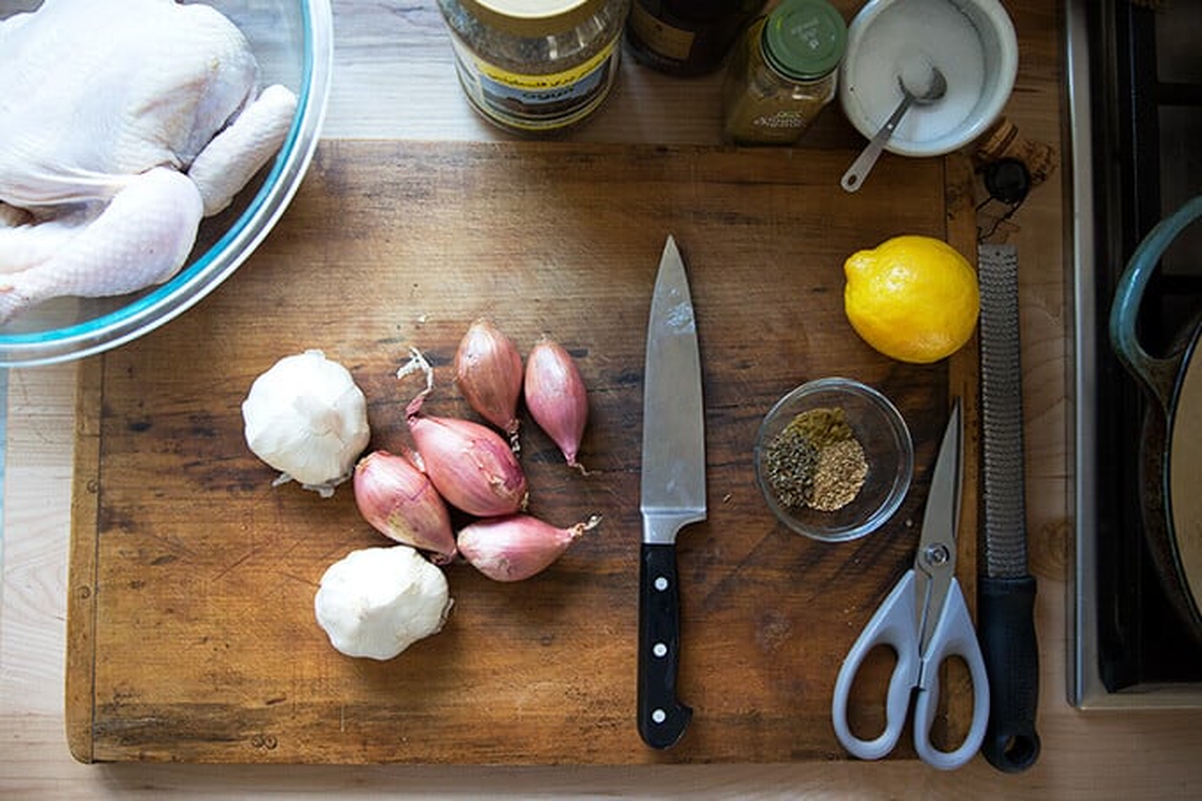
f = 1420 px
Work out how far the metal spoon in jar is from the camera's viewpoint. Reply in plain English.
Along the camera's viewing axis, the metal spoon in jar is 810 mm out.

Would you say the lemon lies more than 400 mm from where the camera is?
yes

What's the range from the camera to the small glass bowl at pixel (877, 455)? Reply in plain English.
The range from the camera to the small glass bowl at pixel (877, 455) is 854 mm.

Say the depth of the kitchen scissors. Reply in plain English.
The picture puts the kitchen scissors at a depth of 838 mm.

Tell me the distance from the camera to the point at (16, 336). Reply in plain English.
The range from the camera to the point at (16, 336) is 795 mm.

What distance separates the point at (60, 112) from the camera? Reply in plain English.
Looking through the camera, the point at (60, 112) is about 765 mm away.

